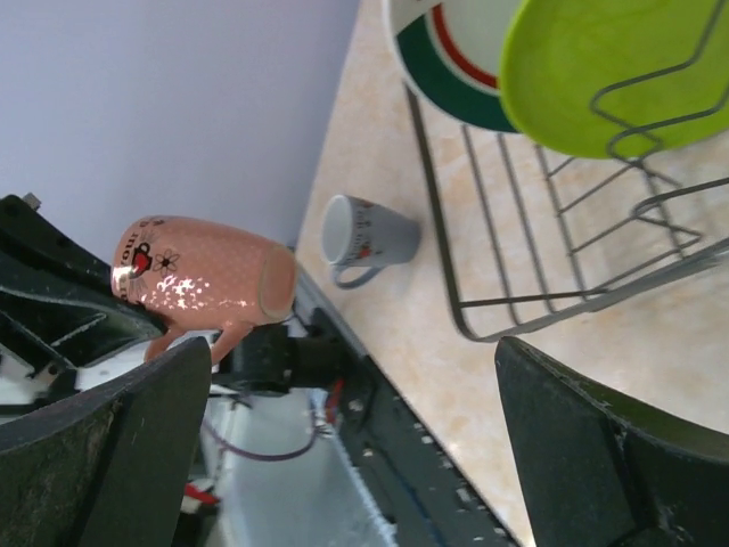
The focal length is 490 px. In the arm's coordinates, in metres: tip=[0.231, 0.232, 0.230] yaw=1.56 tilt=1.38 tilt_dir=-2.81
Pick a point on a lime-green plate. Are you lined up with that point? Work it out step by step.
Lime-green plate: at (582, 45)
Spot straight below the gripper: (718, 382)
Gap right in the picture ≈ 0.028 m, ignoring height (the point only appears left of the landing spot because of the viewpoint)
Gap up in the picture ≈ 0.138 m
Picture right, in the arm's axes = (cos(yaw), sin(yaw)) = (cos(1.56), sin(1.56)) = (0.011, 1.000)
Picture up, in the arm's axes = (-sin(yaw), cos(yaw)) = (-1.000, 0.011)
Move = gap right * picture right + gap up * picture up = 0.028 * (0.011, 1.000) + 0.138 * (-1.000, 0.011) = (-0.138, 0.030) m
Goal = tip + move = (0.231, 0.232) + (-0.138, 0.030) = (0.093, 0.262) m
Distance to move = sqrt((-0.138)^2 + 0.030^2) = 0.141 m
Lined up (within 0.02 m)? 0.141 >= 0.02, so no
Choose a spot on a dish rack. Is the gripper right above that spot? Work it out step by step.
Dish rack: at (684, 259)
Spot straight below the gripper: (718, 382)
Gap right in the picture ≈ 0.004 m
Gap up in the picture ≈ 0.064 m
Picture right, in the arm's axes = (cos(yaw), sin(yaw)) = (cos(1.56), sin(1.56)) = (0.011, 1.000)
Picture up, in the arm's axes = (-sin(yaw), cos(yaw)) = (-1.000, 0.011)
Move = gap right * picture right + gap up * picture up = 0.004 * (0.011, 1.000) + 0.064 * (-1.000, 0.011) = (-0.064, 0.005) m
Goal = tip + move = (0.231, 0.232) + (-0.064, 0.005) = (0.167, 0.237) m
Distance to move = sqrt((-0.064)^2 + 0.005^2) = 0.064 m
Lined up (within 0.02 m)? 0.064 >= 0.02, so no
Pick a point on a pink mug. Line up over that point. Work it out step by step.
Pink mug: at (211, 276)
Spot straight below the gripper: (718, 382)
Gap right in the picture ≈ -0.127 m
Gap up in the picture ≈ 0.055 m
Picture right, in the arm's axes = (cos(yaw), sin(yaw)) = (cos(1.56), sin(1.56)) = (0.011, 1.000)
Picture up, in the arm's axes = (-sin(yaw), cos(yaw)) = (-1.000, 0.011)
Move = gap right * picture right + gap up * picture up = -0.127 * (0.011, 1.000) + 0.055 * (-1.000, 0.011) = (-0.056, -0.126) m
Goal = tip + move = (0.231, 0.232) + (-0.056, -0.126) = (0.175, 0.106) m
Distance to move = sqrt((-0.056)^2 + (-0.126)^2) = 0.138 m
Lined up before the move (within 0.02 m)? 0.138 >= 0.02, so no
